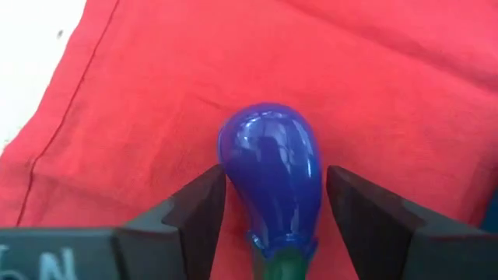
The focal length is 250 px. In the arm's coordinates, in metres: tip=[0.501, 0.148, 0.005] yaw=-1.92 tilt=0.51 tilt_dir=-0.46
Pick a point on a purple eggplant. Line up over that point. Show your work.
Purple eggplant: pixel (271, 171)
Where the gripper would land: (272, 181)
Offset right in the image: about -0.002 m
Offset up in the image: about 0.003 m
Image right, in the arm's axes = (cos(yaw), sin(yaw)) = (cos(-1.92), sin(-1.92)) = (-0.342, -0.940)
Image up, in the arm's axes = (-sin(yaw), cos(yaw)) = (0.940, -0.342)
Move = offset right * image right + offset up * image up = -0.002 * (-0.342, -0.940) + 0.003 * (0.940, -0.342) = (0.004, 0.001) m
Target = tip + move = (0.501, 0.148) + (0.004, 0.001) = (0.505, 0.149) m
Length of the move = sqrt(0.004^2 + 0.001^2) = 0.004 m
Lined up to begin with (within 0.02 m)? 0.004 < 0.02, so yes
